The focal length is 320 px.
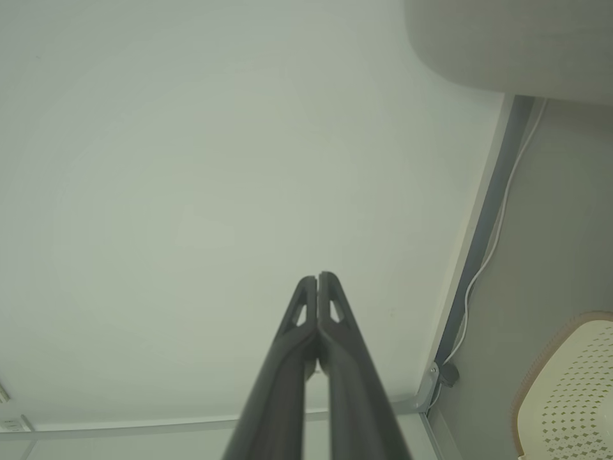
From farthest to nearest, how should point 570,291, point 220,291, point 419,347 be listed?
1. point 419,347
2. point 220,291
3. point 570,291

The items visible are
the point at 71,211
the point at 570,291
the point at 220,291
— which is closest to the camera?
the point at 570,291

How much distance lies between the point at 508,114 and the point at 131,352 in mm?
1037

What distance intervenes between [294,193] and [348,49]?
0.276m

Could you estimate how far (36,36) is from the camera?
1.655 feet

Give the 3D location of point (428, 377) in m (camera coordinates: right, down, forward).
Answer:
(0.381, 0.461, 0.936)

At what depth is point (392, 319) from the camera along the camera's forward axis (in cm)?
85.6

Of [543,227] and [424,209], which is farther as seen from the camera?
[424,209]

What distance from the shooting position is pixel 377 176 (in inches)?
26.50

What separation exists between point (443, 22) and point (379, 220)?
422 millimetres

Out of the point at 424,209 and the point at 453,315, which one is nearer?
the point at 424,209

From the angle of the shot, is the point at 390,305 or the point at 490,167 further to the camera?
the point at 390,305

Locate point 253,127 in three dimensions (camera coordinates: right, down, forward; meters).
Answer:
(-0.098, -0.190, 0.606)

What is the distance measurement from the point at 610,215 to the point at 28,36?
948mm

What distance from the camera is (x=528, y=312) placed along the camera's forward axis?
627 mm

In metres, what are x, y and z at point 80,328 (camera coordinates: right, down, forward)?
(-0.550, 0.237, 0.750)

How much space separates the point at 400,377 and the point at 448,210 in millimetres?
576

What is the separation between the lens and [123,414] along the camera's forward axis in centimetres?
89.6

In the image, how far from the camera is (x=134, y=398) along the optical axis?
0.871 meters

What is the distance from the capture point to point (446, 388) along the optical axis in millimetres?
954

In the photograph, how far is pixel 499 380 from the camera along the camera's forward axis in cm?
70.7

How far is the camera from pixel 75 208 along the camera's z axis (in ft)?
2.066

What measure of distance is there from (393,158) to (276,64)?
0.284 m
